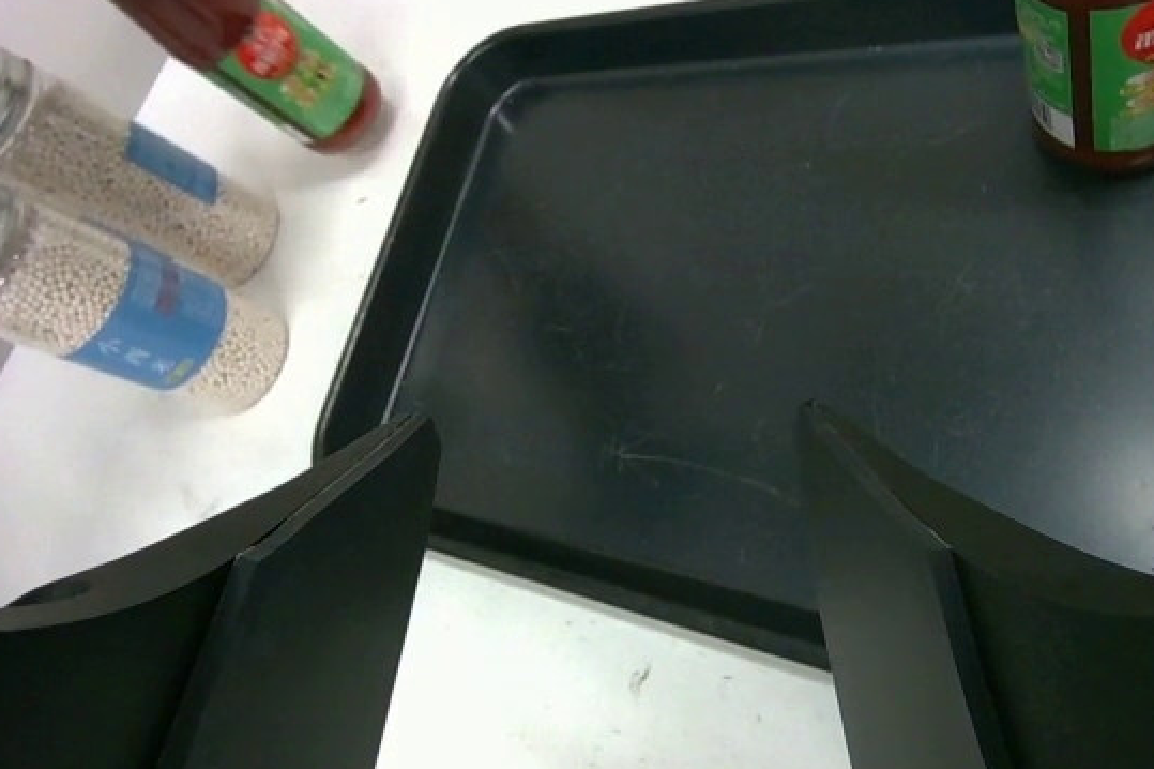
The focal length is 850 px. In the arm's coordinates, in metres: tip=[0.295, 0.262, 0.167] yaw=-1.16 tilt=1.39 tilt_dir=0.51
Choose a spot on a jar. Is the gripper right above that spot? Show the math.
Jar: at (46, 281)
Where the gripper would land: (851, 572)
Offset right in the picture ~ -0.281 m
Offset up in the picture ~ 0.122 m
Picture right, in the arm's axes = (cos(yaw), sin(yaw)) = (cos(-1.16), sin(-1.16)) = (0.399, -0.917)
Picture up, in the arm's axes = (-sin(yaw), cos(yaw)) = (0.917, 0.399)
Move = offset right * picture right + offset up * picture up = -0.281 * (0.399, -0.917) + 0.122 * (0.917, 0.399) = (0.000, 0.306) m
New position = tip + move = (0.295, 0.262) + (0.000, 0.306) = (0.295, 0.568) m
Distance to move = sqrt(0.000**2 + 0.306**2) = 0.306 m
Lined up (within 0.02 m)? 0.306 >= 0.02, so no
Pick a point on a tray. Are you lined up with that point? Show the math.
Tray: at (684, 221)
Where the gripper would land: (851, 572)
Offset right in the picture ~ -0.049 m
Offset up in the picture ~ 0.143 m
Picture right, in the arm's axes = (cos(yaw), sin(yaw)) = (cos(-1.16), sin(-1.16)) = (0.399, -0.917)
Picture up, in the arm's axes = (-sin(yaw), cos(yaw)) = (0.917, 0.399)
Move = offset right * picture right + offset up * picture up = -0.049 * (0.399, -0.917) + 0.143 * (0.917, 0.399) = (0.112, 0.102) m
New position = tip + move = (0.295, 0.262) + (0.112, 0.102) = (0.407, 0.364) m
Distance to move = sqrt(0.112**2 + 0.102**2) = 0.151 m
Lined up (within 0.02 m)? 0.151 >= 0.02, so no
